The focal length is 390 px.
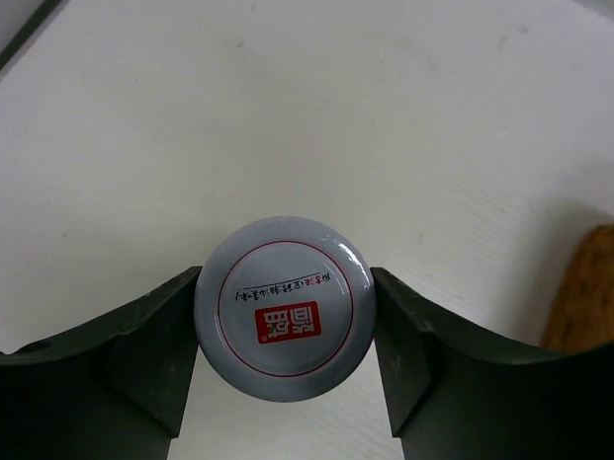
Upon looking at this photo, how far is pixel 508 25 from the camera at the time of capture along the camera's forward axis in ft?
0.998

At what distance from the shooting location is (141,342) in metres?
0.089

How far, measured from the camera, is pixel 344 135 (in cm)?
27.4

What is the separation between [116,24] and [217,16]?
0.074m

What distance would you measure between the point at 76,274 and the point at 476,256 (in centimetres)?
26.3

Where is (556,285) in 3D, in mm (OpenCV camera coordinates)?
(169, 38, 262)

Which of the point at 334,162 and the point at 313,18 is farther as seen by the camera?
the point at 313,18

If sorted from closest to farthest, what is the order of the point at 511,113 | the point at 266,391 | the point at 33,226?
the point at 266,391
the point at 33,226
the point at 511,113

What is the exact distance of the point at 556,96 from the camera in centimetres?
29.4

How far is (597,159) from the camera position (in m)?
0.285

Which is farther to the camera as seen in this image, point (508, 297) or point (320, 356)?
point (508, 297)

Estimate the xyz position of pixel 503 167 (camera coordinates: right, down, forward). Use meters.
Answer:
(0.141, -0.045, 0.278)

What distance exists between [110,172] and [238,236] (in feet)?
0.571

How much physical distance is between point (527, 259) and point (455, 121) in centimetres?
10.9

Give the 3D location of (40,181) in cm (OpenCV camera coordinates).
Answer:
(-17.8, -3.3, 25.2)

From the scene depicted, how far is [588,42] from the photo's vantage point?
0.307m

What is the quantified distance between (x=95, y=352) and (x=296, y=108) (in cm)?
23.5

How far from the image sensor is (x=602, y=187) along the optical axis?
28.1cm

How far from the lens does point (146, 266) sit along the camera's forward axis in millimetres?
245

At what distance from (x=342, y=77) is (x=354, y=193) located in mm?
90

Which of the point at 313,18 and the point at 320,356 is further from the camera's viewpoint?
the point at 313,18

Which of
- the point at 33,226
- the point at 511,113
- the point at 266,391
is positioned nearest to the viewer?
the point at 266,391

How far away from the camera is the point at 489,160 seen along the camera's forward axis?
0.913 ft
